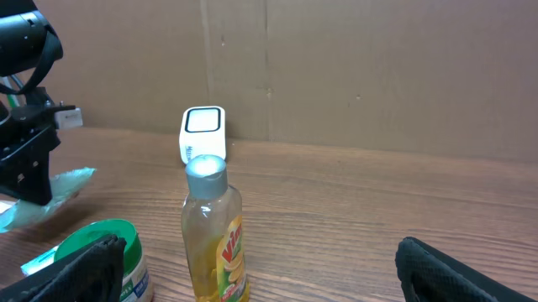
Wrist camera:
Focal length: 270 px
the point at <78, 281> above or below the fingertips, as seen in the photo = Below
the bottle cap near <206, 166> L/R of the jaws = Left
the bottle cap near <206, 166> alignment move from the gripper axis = 4.6 centimetres to the left, 2.6 centimetres down
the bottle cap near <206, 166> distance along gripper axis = 11.0 centimetres
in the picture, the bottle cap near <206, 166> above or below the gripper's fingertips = Above
